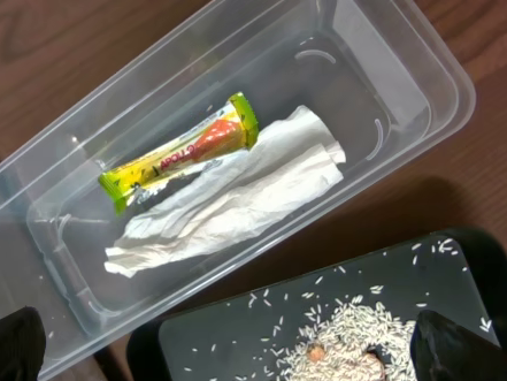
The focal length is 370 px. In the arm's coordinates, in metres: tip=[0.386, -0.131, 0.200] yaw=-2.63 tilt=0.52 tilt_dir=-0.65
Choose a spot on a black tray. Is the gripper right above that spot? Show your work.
Black tray: at (468, 281)
Where the gripper would land: (282, 259)
Error right in the image ~ 0.134 m
Error up in the image ~ -0.012 m
Image right, in the arm's axes = (cos(yaw), sin(yaw)) = (cos(-2.63), sin(-2.63)) = (-0.872, -0.490)
Image up, in the arm's axes = (-sin(yaw), cos(yaw)) = (0.490, -0.872)
Move = error right * image right + error up * image up = 0.134 * (-0.872, -0.490) + (-0.012) * (0.490, -0.872) = (-0.123, -0.055) m
New position = tip + move = (0.386, -0.131) + (-0.123, -0.055) = (0.263, -0.186) m
Distance to move = sqrt((-0.123)**2 + (-0.055)**2) = 0.135 m
Lined up (within 0.02 m)? 0.135 >= 0.02, so no
